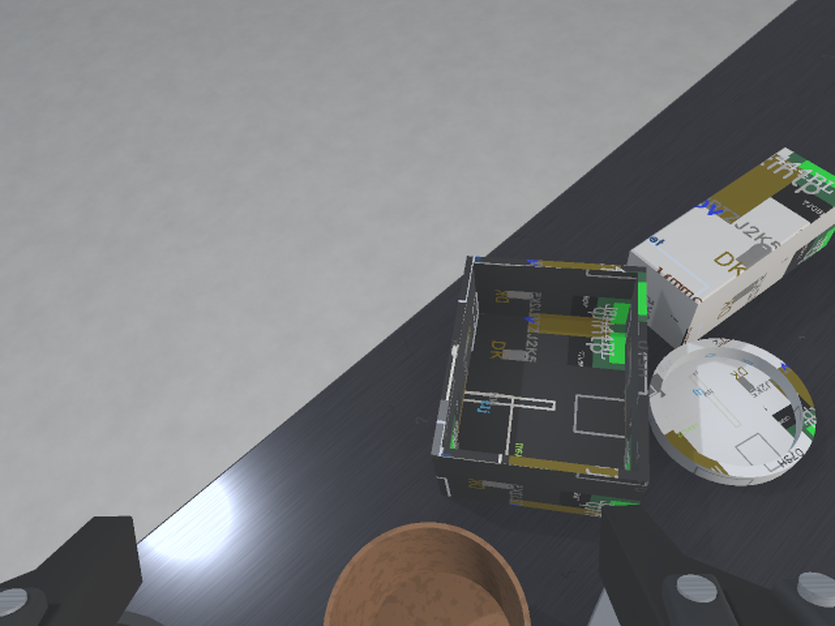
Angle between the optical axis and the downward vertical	36 degrees
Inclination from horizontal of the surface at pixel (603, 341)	0 degrees
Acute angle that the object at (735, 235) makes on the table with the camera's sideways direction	34 degrees
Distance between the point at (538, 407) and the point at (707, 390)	76 mm
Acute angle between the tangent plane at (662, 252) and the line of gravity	90 degrees
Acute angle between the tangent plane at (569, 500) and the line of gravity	0 degrees
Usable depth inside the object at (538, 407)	40 mm
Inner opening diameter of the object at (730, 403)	57 mm
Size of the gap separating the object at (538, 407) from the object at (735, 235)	4 mm
